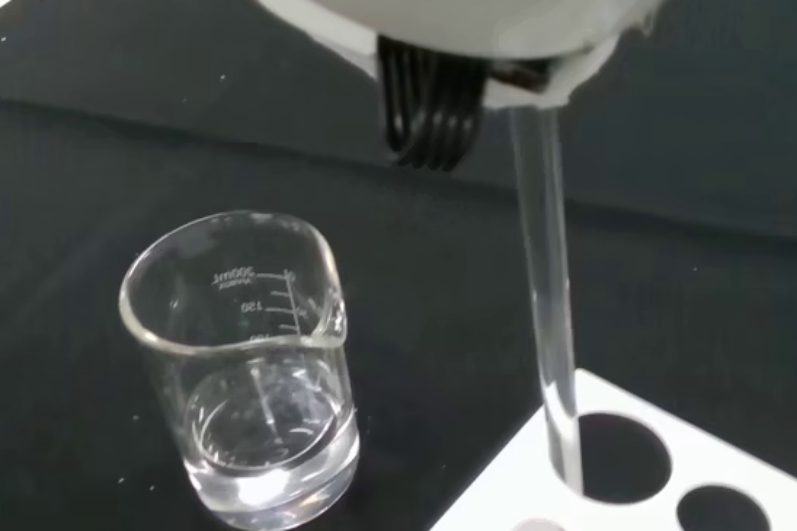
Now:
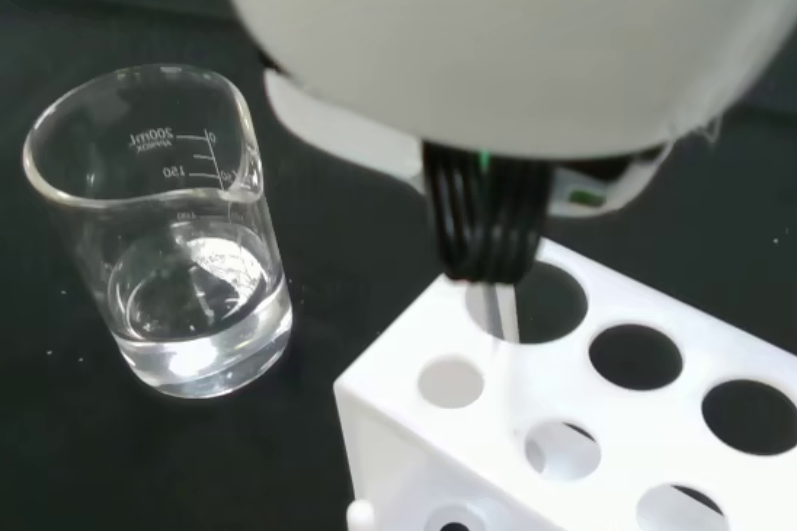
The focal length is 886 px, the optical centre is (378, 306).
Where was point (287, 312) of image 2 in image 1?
[355, 441]
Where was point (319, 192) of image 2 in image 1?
[383, 319]
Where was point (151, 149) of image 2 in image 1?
[233, 286]
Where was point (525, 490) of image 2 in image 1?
out of view
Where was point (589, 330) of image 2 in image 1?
[676, 492]
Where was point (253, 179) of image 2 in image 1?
[336, 322]
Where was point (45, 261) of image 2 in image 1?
[118, 383]
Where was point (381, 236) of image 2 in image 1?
[446, 365]
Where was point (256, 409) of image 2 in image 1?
out of view
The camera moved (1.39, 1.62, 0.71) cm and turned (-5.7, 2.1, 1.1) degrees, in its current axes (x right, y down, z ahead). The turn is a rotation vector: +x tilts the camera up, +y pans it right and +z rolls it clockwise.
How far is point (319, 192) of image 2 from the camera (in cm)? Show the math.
In image 1: (383, 319)
Lens distortion: small
Without the rotation = (383, 319) rotated by (5.7, -2.1, -1.1) degrees = (350, 231)
Shift in y = 231 - 192 = 39 px
Pixels from centre = 231 - 306 = -75 px
Depth = (focal length × move down - pixels from centre × move ahead) / shift = (886 × 1.62 - (-75) × 0.71) / 39 = (1435.32 - (-53.25)) / 39 = 1488.57 / 39 = 38.2 cm
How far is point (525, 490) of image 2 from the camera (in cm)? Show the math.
In image 1: out of view, so can't triangulate
Depth by eye ≈ 18.8 cm
